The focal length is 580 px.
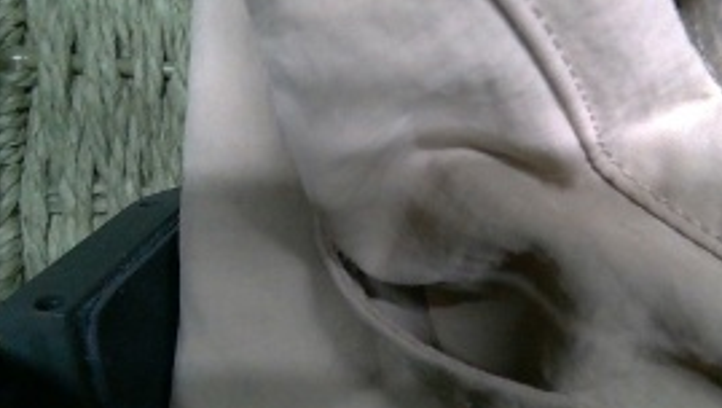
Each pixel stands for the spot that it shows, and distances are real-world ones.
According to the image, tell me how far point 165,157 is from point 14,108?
28 mm

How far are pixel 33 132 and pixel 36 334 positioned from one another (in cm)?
6.4

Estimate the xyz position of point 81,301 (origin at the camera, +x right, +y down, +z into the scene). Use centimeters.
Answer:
(-3.1, 1.1, 6.9)

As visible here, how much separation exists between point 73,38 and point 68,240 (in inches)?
1.49

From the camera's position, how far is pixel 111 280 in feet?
0.240

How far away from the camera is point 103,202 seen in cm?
11.8

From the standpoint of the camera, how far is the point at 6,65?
4.57 inches

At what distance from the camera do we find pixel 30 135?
11.9 centimetres

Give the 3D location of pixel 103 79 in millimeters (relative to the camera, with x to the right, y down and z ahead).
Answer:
(-48, -23, 116)

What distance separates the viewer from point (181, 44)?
116mm

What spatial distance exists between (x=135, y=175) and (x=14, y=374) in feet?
0.171

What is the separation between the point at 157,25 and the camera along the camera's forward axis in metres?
0.116

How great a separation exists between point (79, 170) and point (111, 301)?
2.17 inches

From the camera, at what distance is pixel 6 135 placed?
0.117 meters

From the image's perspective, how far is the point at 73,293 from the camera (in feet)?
0.229

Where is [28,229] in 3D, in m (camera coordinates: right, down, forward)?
(-0.062, 0.005, 0.118)

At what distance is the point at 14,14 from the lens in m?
0.117
